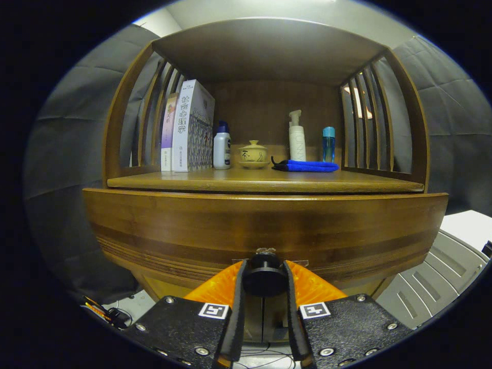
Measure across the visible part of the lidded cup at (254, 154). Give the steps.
Physical size ≈ 6.9 cm
Edges: (240, 154), (267, 154)
Size in the image = 267 - 240 = 27 px
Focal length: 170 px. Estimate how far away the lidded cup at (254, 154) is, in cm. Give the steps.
Depth = focal length × physical size / size in the image = 170 × 6.9 / 27 = 43.4 cm
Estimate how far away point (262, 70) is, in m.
0.398
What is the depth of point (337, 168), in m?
0.371
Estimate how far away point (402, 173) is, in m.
0.241
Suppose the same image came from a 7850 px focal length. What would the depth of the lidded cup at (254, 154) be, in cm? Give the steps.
Depth = focal length × physical size / size in the image = 7850 × 6.9 / 27 = 2006.1 cm
